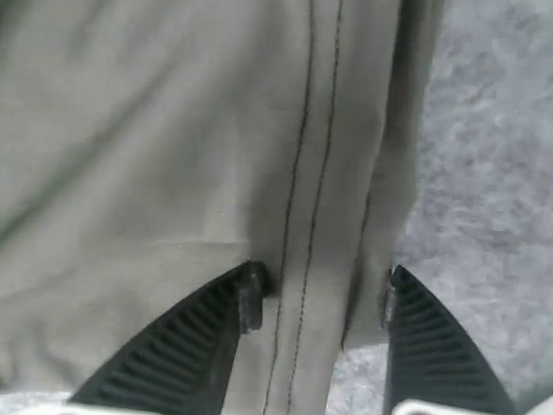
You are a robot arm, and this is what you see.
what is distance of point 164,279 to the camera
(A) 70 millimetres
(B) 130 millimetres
B
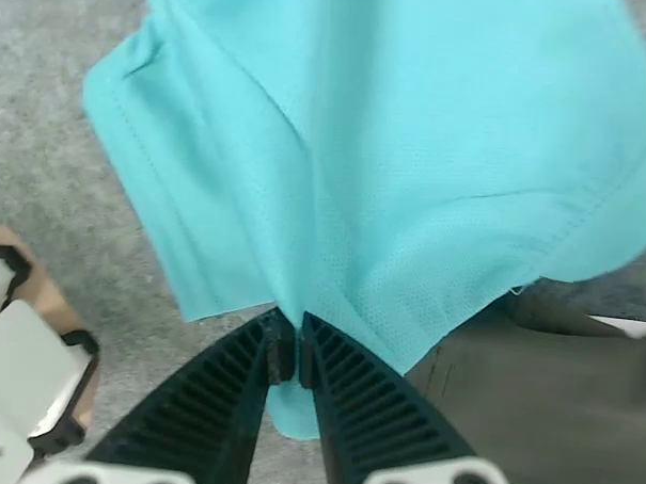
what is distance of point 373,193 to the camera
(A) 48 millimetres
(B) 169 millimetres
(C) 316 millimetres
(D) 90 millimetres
B
